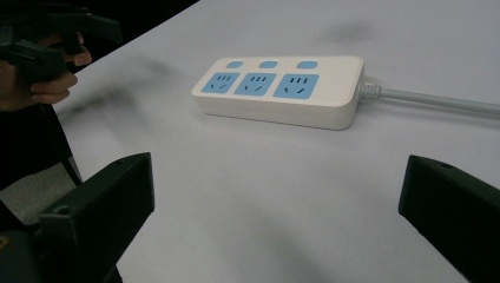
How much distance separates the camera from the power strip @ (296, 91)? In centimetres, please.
22.5 cm

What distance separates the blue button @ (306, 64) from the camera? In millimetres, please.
249 mm

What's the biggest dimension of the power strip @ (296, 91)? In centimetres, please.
16.2 cm

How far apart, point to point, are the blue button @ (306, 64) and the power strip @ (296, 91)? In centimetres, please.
4.2 cm

